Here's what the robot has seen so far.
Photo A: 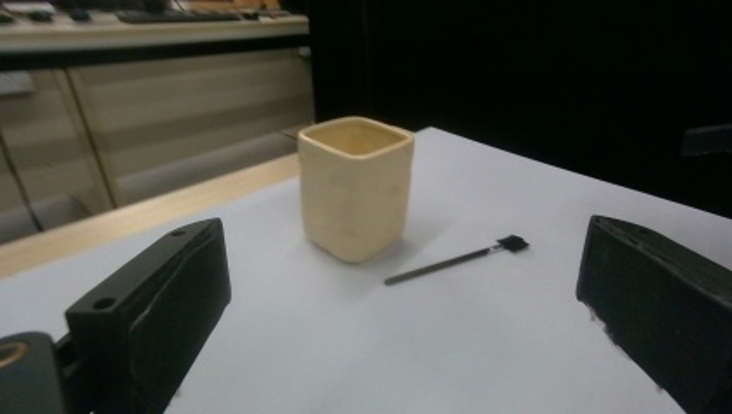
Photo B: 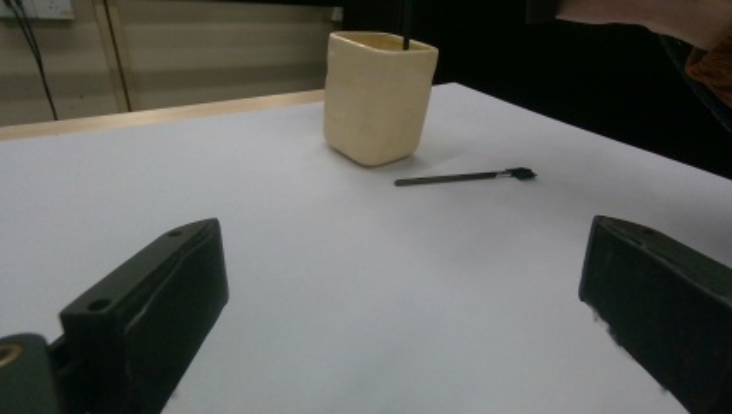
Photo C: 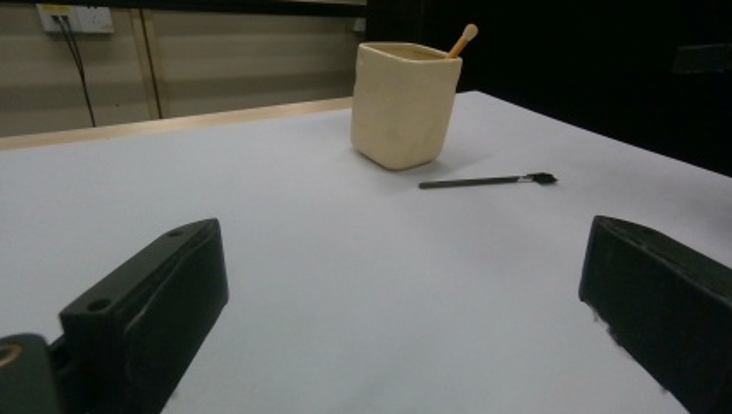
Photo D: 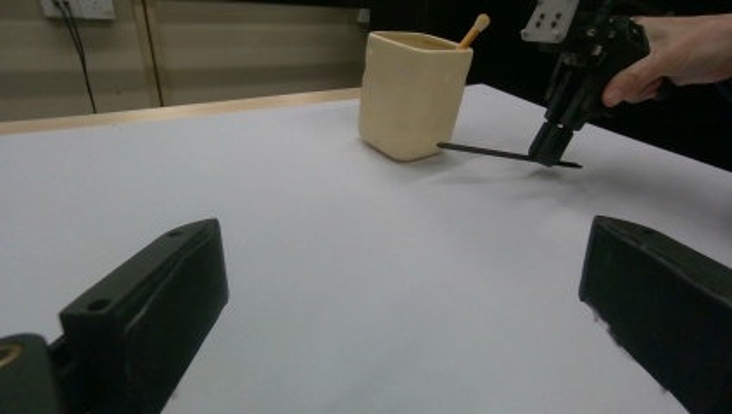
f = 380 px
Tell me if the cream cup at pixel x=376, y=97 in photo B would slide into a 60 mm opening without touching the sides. no
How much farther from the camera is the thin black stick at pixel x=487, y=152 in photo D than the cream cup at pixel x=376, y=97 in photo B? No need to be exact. 69 mm
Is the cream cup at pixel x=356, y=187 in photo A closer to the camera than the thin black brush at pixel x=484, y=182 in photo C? yes
